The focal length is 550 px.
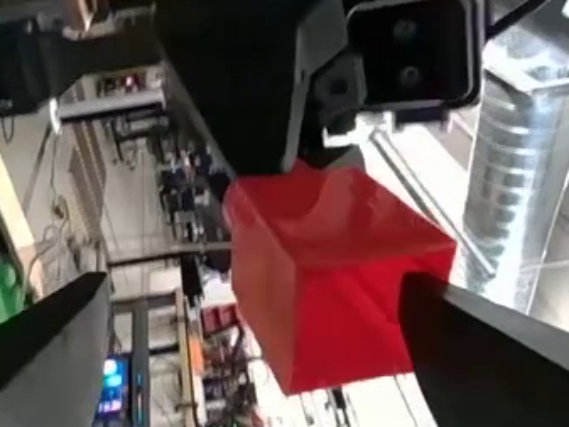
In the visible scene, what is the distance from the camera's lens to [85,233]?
4.382 m

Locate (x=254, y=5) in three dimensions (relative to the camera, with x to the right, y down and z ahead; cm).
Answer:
(-1.0, -6.3, 16.7)

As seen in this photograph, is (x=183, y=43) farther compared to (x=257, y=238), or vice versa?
(x=183, y=43)

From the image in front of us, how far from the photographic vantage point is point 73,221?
13.567 feet

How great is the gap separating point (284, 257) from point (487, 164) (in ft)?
9.524

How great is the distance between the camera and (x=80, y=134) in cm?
472.1

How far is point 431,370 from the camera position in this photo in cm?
9.9

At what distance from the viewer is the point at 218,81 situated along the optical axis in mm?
163

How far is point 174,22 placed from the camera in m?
0.170

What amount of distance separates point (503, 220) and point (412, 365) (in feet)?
9.955

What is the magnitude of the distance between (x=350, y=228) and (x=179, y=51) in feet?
0.305

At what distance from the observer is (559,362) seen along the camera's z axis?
0.242ft

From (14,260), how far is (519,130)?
2.485 metres

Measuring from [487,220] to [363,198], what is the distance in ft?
9.998

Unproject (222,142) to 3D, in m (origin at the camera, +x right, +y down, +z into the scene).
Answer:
(-0.017, -0.019, 0.146)

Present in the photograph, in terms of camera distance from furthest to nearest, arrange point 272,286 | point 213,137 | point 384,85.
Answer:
1. point 384,85
2. point 213,137
3. point 272,286

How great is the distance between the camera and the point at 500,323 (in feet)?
0.280

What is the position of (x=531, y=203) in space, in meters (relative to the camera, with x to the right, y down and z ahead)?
(1.169, -0.051, 2.873)

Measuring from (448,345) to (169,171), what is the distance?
18.447ft

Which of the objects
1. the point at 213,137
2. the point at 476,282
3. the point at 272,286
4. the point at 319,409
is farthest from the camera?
the point at 319,409

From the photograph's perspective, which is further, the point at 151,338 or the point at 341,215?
the point at 151,338

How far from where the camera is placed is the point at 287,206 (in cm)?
12.2

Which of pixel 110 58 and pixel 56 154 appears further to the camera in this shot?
pixel 56 154
